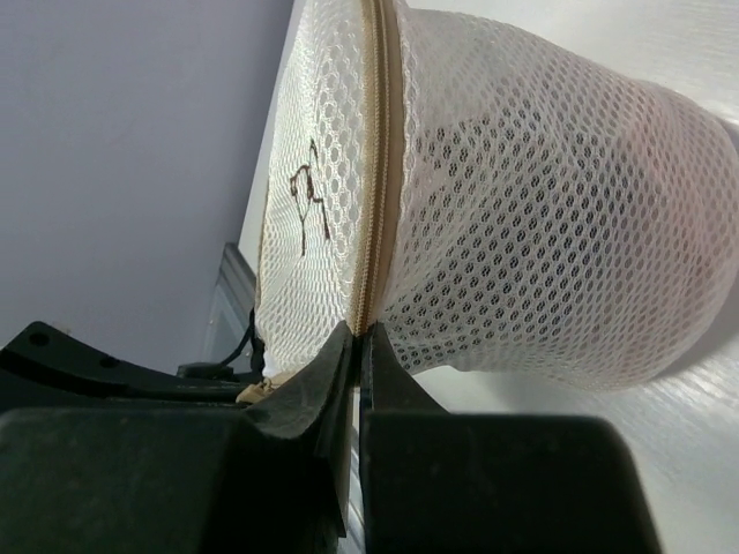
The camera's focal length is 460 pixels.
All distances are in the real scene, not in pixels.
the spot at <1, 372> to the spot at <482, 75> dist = 9.0 in
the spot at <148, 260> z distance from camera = 26.1 in
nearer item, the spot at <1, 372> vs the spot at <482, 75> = the spot at <482, 75>
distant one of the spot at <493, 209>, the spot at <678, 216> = the spot at <678, 216>
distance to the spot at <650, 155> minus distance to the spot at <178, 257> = -20.8 in
